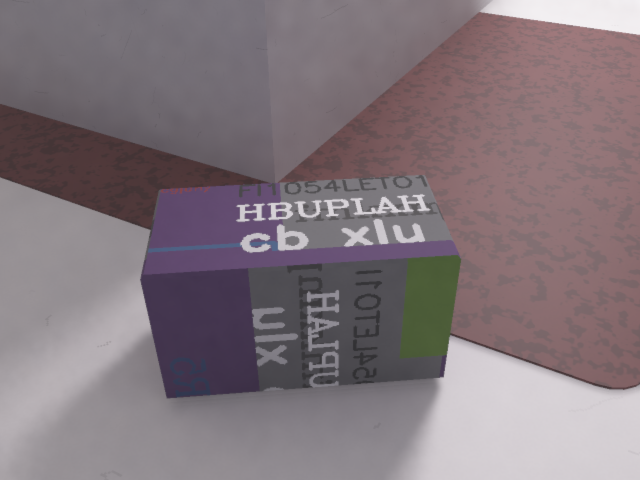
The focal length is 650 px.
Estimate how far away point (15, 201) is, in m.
0.27
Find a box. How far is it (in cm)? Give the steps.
Location: (299, 285)
Endpoints: (144, 295), (458, 272)
Size in pixels = √((458 − 144)² + (295 − 272)²) = 315 px
Real size ≈ 7.9 cm
Depth = focal length × real size ÷ size in pixels = 650 × 7.9 ÷ 315 = 16.3 cm
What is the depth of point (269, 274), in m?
0.16
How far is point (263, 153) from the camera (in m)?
0.27
